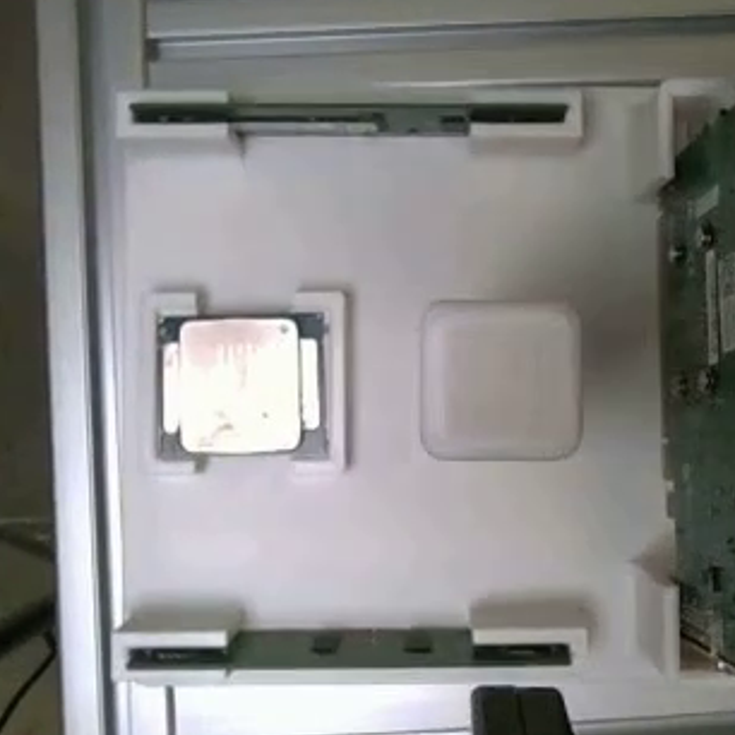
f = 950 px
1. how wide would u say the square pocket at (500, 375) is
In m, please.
0.028
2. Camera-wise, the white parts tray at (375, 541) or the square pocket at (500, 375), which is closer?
square pocket
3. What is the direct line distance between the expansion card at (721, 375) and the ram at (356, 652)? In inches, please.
5.5
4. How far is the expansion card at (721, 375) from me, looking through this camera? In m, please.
0.255
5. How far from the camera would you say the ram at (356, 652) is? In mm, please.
293
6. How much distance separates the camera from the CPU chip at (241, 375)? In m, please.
0.298
